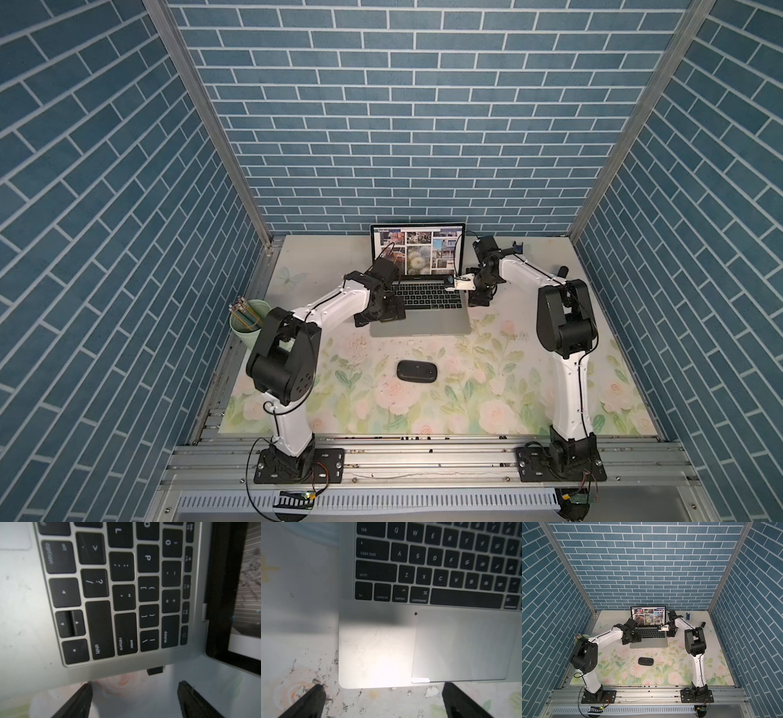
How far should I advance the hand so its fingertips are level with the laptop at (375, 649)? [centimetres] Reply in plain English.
Looking down the gripper's axis, the fingertips are behind the laptop at (375, 649) by 4.8 cm.
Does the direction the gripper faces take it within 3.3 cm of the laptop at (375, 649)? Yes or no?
Yes.
